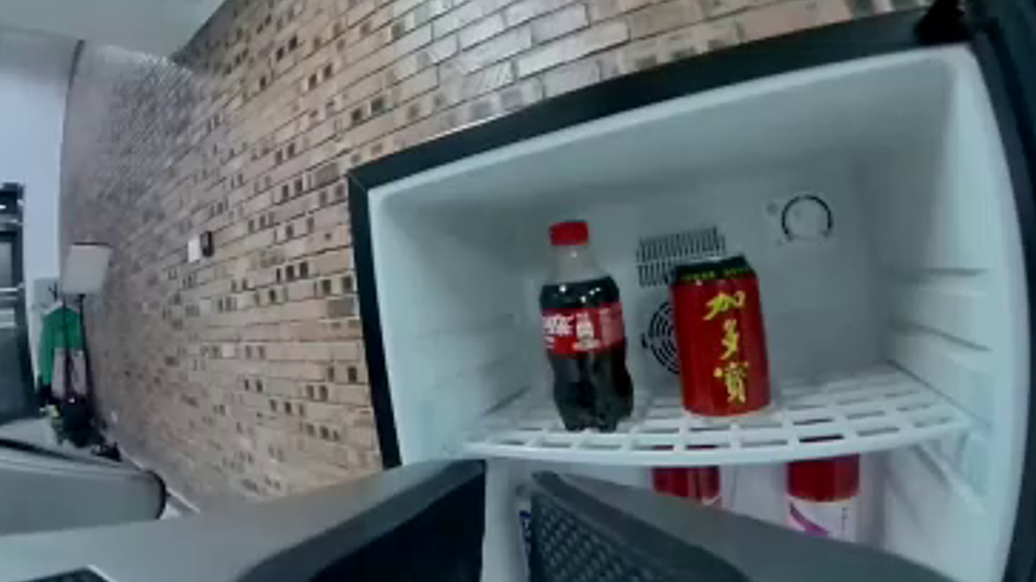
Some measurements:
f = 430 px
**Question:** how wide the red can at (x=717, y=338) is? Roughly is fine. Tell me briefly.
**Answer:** Somewhere near 6 cm.

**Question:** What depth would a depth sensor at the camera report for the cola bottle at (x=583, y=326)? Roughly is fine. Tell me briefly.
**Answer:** About 30 cm.

